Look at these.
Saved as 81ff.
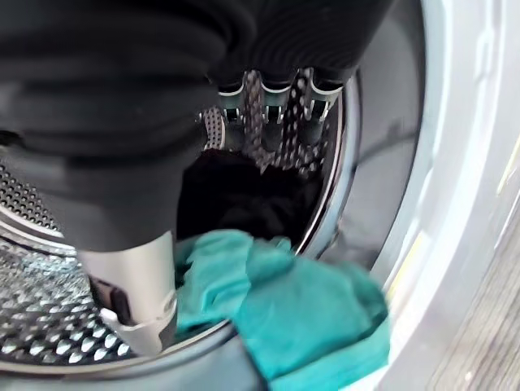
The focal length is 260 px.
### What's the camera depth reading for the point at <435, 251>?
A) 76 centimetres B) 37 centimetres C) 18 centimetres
C) 18 centimetres

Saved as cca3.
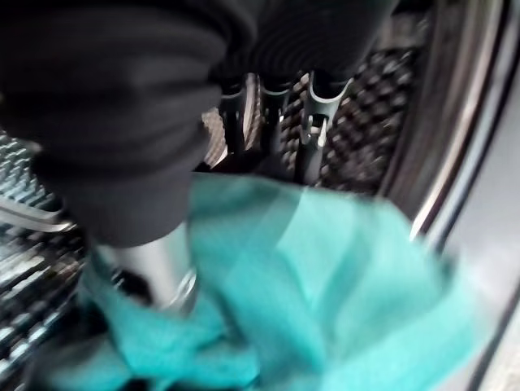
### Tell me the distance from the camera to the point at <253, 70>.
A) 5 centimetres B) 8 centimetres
B) 8 centimetres

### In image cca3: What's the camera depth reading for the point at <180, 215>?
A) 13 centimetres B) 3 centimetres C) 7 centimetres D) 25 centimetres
C) 7 centimetres

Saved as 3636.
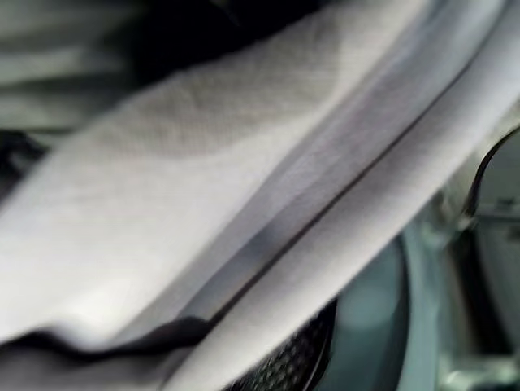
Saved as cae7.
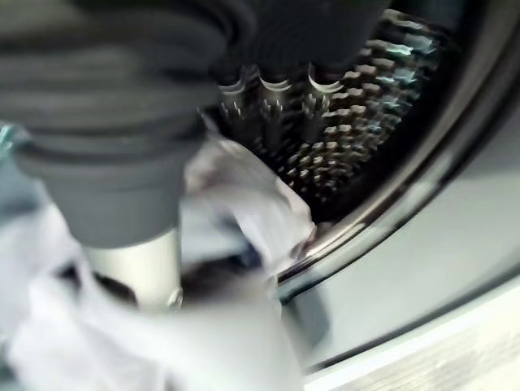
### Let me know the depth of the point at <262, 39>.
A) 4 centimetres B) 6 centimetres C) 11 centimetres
B) 6 centimetres

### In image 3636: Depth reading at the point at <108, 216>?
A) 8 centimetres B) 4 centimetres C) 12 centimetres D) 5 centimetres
A) 8 centimetres

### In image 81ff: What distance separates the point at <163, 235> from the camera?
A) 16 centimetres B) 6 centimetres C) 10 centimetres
B) 6 centimetres

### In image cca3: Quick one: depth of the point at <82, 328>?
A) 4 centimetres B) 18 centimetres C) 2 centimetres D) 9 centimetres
D) 9 centimetres

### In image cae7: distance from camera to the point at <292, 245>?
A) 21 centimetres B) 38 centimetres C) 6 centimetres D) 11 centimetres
D) 11 centimetres

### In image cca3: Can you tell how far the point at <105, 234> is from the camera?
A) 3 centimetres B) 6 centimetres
B) 6 centimetres

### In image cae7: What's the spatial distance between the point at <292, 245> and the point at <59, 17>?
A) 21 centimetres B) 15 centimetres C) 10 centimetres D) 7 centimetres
C) 10 centimetres

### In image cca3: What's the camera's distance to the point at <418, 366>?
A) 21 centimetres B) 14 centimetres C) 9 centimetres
C) 9 centimetres

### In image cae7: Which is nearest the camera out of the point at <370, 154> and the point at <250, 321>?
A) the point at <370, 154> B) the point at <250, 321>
B) the point at <250, 321>

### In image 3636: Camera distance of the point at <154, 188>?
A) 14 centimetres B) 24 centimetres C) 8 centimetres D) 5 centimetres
C) 8 centimetres

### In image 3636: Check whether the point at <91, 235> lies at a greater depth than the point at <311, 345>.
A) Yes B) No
B) No

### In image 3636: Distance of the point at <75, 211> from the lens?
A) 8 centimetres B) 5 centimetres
A) 8 centimetres

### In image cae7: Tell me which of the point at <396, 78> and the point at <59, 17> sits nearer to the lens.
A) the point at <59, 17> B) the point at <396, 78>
A) the point at <59, 17>

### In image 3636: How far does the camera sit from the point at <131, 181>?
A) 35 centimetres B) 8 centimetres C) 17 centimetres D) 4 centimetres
B) 8 centimetres

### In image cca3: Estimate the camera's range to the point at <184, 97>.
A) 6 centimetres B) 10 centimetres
A) 6 centimetres

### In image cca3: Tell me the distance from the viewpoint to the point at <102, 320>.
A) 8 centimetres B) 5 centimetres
A) 8 centimetres

